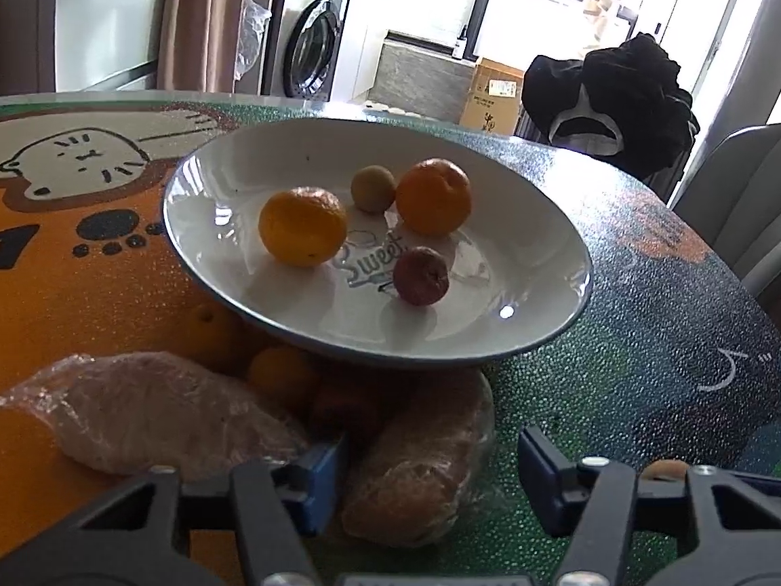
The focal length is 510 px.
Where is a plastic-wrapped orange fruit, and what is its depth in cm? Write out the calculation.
Position in the image: (304, 222)
Edges: (258, 227), (346, 227)
Apparent span = 346 − 258 = 88 px
True span ≈ 3.9 cm
Distance = focal length × true span ÷ apparent span = 510 × 3.9 ÷ 88 = 22.6 cm
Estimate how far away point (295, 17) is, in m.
1.411
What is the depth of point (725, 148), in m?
0.929
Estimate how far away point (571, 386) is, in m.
0.225
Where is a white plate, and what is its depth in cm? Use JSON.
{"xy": [518, 260], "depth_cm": 26.2}
